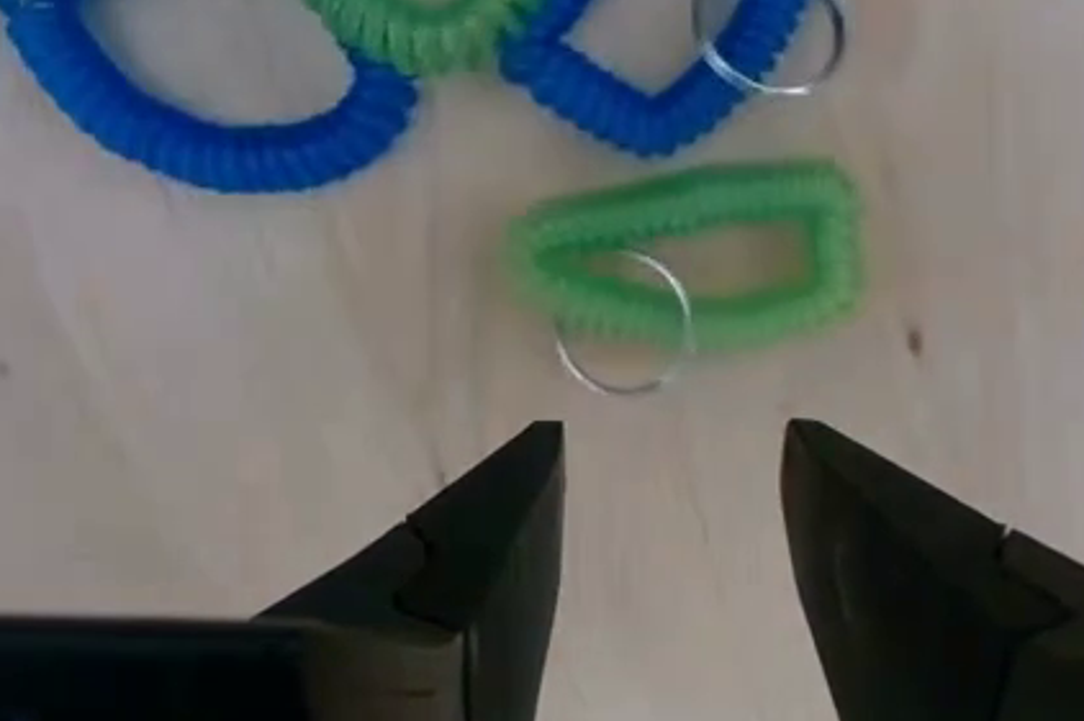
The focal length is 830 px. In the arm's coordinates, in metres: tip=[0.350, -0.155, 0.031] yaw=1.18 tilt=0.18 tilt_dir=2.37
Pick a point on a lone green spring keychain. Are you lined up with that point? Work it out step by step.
Lone green spring keychain: at (694, 265)
Going straight down, the gripper lands at: (622, 392)
Error right in the picture ≈ 0.012 m
Error up in the picture ≈ 0.022 m
Picture right, in the arm's axes = (cos(yaw), sin(yaw)) = (cos(1.18), sin(1.18)) = (0.381, 0.925)
Picture up, in the arm's axes = (-sin(yaw), cos(yaw)) = (-0.925, 0.381)
Move = error right × picture right + error up × picture up = 0.012 × (0.381, 0.925) + 0.022 × (-0.925, 0.381) = (-0.016, 0.019) m
New position = tip + move = (0.350, -0.155) + (-0.016, 0.019) = (0.334, -0.136) m
Length of the move = √((-0.016)² + 0.019²) = 0.025 m
Lined up (within 0.02 m)? 0.025 ≥ 0.02, so no
